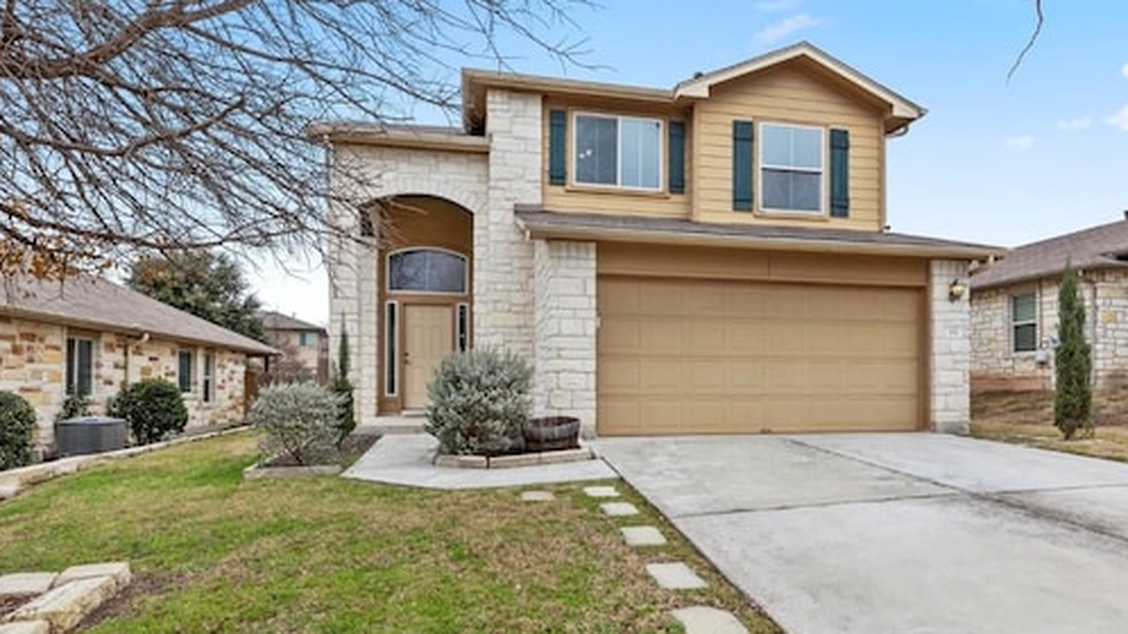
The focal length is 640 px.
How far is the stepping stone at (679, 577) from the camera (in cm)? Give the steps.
Edge pixels: (645, 567), (707, 586)
Actual size ≈ 35.8 cm
Size in pixels = √((707 - 645)² + (586 - 567)²) = 65 px
Depth = focal length × actual size / size in pixels = 640 × 35.8 / 65 = 352.5 cm
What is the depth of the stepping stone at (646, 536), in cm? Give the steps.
Edge pixels: (623, 536), (663, 535)
Actual size ≈ 27.3 cm
Size in pixels = √((663 - 623)² + (536 - 535)²) = 40 px
Depth = focal length × actual size / size in pixels = 640 × 27.3 / 40 = 436.8 cm
